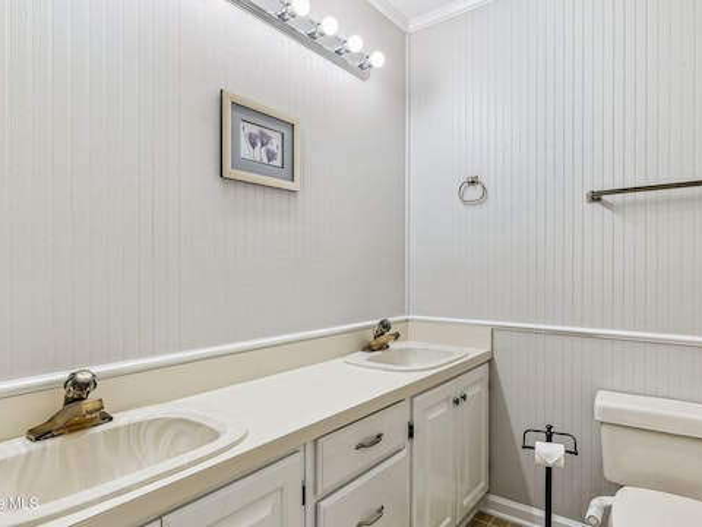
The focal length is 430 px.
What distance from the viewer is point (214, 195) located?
4.97 feet

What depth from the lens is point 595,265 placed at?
1782mm

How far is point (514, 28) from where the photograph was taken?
2.02 metres

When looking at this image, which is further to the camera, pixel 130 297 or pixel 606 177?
pixel 606 177

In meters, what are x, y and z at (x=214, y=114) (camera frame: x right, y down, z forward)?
(-0.46, -0.50, 1.52)

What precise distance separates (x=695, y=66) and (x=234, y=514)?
2144 millimetres

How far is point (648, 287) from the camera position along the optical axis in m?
1.65

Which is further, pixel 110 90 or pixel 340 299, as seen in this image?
pixel 340 299

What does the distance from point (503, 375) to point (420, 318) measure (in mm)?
539

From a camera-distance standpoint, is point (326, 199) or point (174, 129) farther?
point (326, 199)

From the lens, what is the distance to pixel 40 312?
46.1 inches

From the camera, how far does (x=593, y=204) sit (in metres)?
1.79

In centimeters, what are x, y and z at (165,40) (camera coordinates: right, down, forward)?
(-57, -69, 140)

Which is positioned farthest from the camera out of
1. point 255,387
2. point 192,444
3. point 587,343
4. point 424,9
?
point 424,9

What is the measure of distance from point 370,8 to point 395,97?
438 mm

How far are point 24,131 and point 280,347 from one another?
101 cm

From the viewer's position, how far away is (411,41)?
2407 mm

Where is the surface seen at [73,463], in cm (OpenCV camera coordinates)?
(-66, 48, 110)

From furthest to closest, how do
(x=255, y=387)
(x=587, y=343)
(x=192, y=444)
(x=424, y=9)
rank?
1. (x=424, y=9)
2. (x=587, y=343)
3. (x=255, y=387)
4. (x=192, y=444)

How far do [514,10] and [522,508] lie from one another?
2.39 meters

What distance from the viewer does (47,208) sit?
118cm

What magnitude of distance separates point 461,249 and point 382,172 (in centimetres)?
58

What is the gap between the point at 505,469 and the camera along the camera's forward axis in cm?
203
